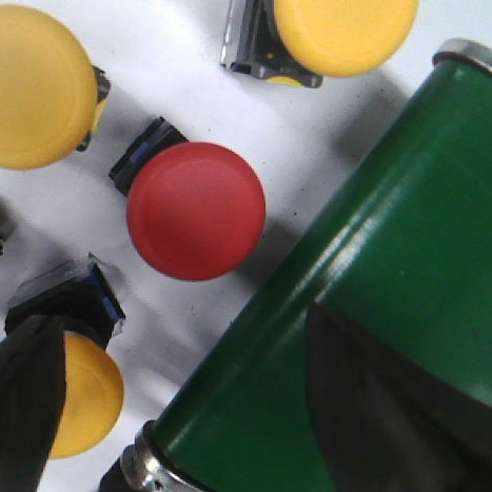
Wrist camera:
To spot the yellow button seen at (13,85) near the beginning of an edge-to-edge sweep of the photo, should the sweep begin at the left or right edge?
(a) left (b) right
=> (a)
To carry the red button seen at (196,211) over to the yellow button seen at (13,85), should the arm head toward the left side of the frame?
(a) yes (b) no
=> (a)
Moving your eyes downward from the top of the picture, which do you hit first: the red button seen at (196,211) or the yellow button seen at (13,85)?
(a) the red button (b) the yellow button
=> (b)
